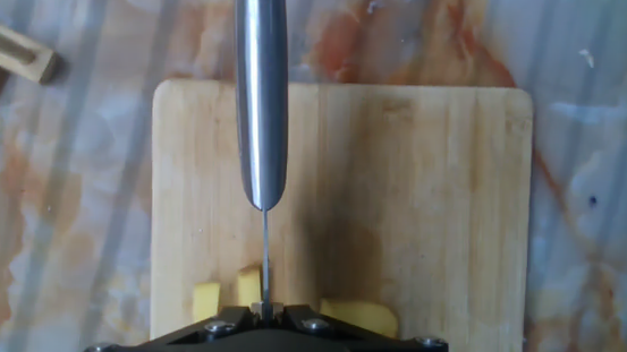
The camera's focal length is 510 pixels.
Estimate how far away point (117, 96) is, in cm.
30.7
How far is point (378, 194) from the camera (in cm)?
31.3
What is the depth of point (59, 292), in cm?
30.9
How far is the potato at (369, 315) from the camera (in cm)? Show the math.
Real span ≈ 4.7 cm
Edges: (322, 300), (396, 324)
Span in the image = √((396 - 322)² + (324 - 300)²) = 78 px
Depth = focal length · real span / span in the image = 510 · 4.7 / 78 = 30.7 cm
